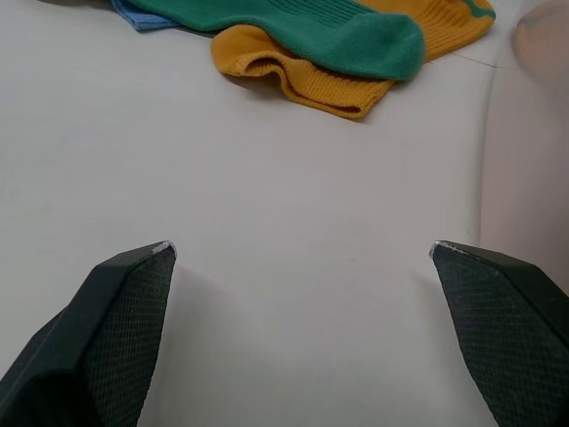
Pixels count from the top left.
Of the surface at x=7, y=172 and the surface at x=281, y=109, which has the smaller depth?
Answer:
surface at x=7, y=172
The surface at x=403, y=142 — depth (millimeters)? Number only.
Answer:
169
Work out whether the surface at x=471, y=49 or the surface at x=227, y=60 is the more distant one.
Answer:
surface at x=471, y=49
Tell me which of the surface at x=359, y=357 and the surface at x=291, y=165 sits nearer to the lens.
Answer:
surface at x=359, y=357
